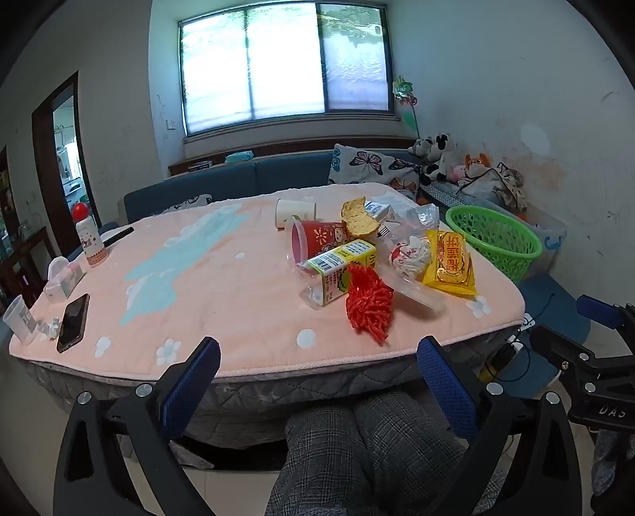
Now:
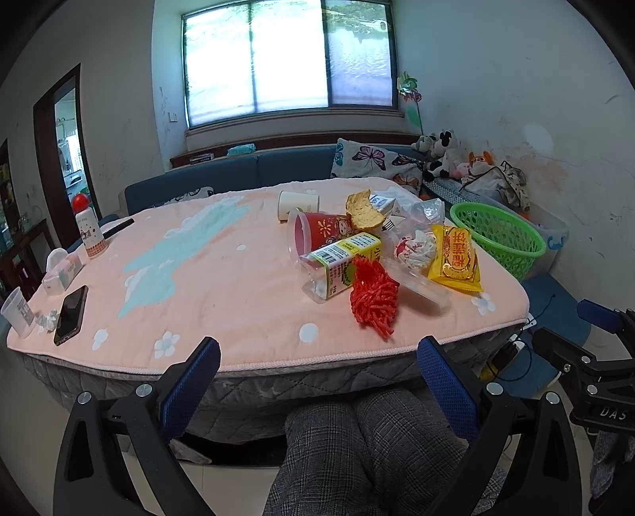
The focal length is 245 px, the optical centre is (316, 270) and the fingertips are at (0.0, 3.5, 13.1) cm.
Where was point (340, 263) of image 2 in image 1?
[335, 270]
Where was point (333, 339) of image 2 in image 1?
[330, 344]
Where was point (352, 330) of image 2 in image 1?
[348, 335]
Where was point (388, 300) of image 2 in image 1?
[382, 306]
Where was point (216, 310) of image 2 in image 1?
[217, 317]
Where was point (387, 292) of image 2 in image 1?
[381, 298]
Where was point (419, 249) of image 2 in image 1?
[414, 254]
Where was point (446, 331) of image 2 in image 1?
[442, 334]
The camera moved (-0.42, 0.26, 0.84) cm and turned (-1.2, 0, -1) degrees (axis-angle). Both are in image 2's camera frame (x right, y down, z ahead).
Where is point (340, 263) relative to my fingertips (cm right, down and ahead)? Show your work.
In image 1: (335, 270)
Lens distortion: small
With the camera's turn undone = (335, 270) rotated by (1.2, 0, 1) degrees = (335, 265)
Parallax in x = 335 - 340 = -5 px, too small to triangulate
Estimated depth: about 28.9 cm
Right of the camera = (x - centre x) * depth / focal length = (340 - 316) * 28.9 / 245 = 2.8 cm
Down from the camera = (y - centre y) * depth / focal length = (263 - 270) * 28.9 / 245 = -0.8 cm
Offset = (right, down, depth) - fingertips = (2.8, -0.8, 28.9) - (0.0, 3.5, 13.1) = (2.8, -4.3, 15.8) cm
Between the fingers? no
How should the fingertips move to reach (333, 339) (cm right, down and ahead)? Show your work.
In image 1: (330, 344)
Lens distortion: small
With the camera's turn undone = (330, 344) rotated by (1.2, 0, 1) degrees = (329, 339)
Parallax in x = 329 - 333 = -4 px, too small to triangulate
Estimated depth: about 25.8 cm
Right of the camera: about 1.9 cm
Down from the camera: about 7.5 cm
Offset = (right, down, depth) - fingertips = (1.9, 7.5, 25.8) - (0.0, 3.5, 13.1) = (1.9, 4.0, 12.7) cm
Between the fingers? no
